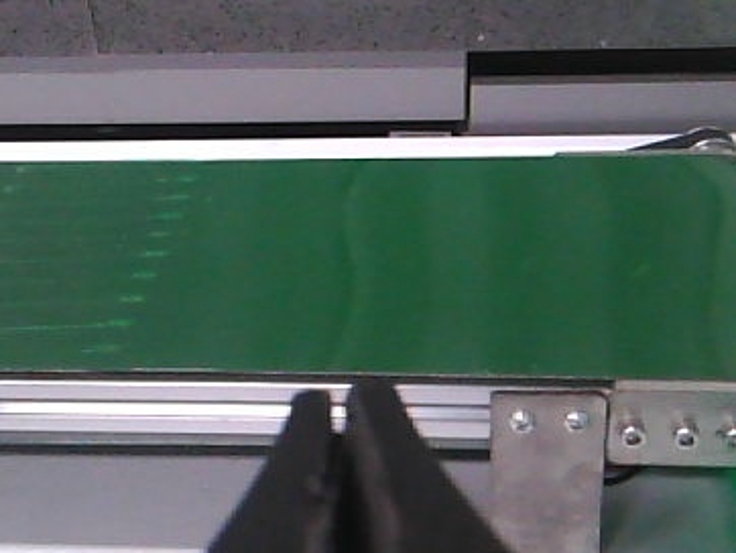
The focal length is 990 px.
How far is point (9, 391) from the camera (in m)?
0.324
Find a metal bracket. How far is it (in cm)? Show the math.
Pixel: (547, 434)
Edges: (493, 478), (602, 478)
Apparent span = 602 - 493 = 109 px
Physical span ≈ 3.3 cm
Depth = focal length · physical span / apparent span = 990 · 3.3 / 109 = 30.0 cm
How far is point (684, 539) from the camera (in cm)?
33.4
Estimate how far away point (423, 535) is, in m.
0.081
